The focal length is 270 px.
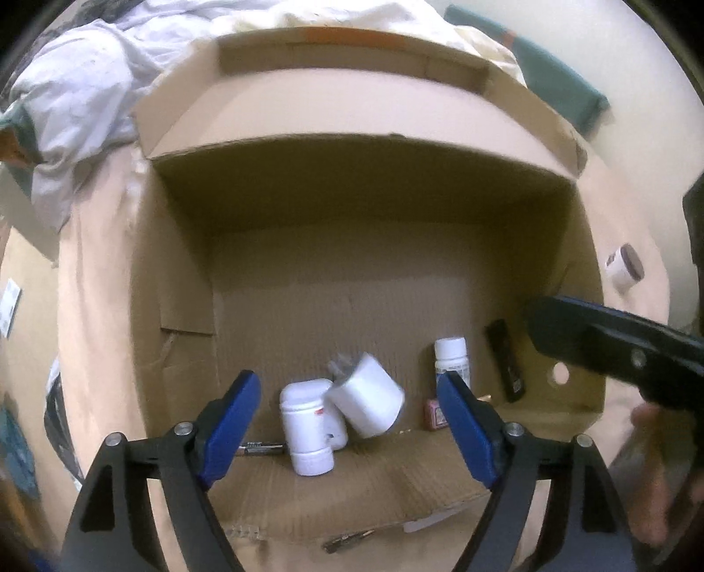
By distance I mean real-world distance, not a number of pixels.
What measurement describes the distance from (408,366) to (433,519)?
138 millimetres

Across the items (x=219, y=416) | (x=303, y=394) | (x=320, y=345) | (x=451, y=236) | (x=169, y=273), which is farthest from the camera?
(x=451, y=236)

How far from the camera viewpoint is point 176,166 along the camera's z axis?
0.338 feet

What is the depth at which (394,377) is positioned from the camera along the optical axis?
0.654 ft

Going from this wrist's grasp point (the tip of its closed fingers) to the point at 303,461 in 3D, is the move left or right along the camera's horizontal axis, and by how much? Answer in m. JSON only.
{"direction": "left", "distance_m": 0.027}

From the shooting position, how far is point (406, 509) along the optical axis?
0.332 feet

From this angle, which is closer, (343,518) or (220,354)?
(343,518)

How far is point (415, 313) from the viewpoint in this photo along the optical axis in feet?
0.693

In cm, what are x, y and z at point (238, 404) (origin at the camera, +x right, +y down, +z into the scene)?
(-4.1, 3.9, 9.0)

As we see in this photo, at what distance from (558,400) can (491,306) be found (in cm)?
11.1

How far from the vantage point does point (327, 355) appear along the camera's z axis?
19.6 cm

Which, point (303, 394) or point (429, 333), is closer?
point (303, 394)

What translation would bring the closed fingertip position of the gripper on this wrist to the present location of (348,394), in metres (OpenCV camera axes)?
(0.000, 0.023, 0.028)

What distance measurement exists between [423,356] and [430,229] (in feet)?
0.356

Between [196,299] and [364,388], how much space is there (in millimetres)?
122

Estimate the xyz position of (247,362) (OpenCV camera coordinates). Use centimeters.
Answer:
(-7.5, 4.6, 18.6)

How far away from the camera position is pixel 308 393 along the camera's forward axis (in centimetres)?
17.1

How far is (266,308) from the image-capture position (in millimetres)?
195

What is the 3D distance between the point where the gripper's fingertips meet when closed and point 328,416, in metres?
0.053

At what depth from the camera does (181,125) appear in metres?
0.112

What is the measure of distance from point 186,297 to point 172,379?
0.171 feet

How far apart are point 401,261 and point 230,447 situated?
0.597 ft

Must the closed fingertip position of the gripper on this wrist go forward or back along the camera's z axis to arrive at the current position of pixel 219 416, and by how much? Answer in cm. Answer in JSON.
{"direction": "back", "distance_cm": 5.2}

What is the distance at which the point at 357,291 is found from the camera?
207mm

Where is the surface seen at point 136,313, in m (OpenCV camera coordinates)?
(-0.089, 0.006, 0.088)

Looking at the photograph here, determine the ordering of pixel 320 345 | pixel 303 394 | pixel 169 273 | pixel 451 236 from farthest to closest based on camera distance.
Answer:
1. pixel 451 236
2. pixel 320 345
3. pixel 303 394
4. pixel 169 273

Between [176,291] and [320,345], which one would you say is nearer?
[176,291]
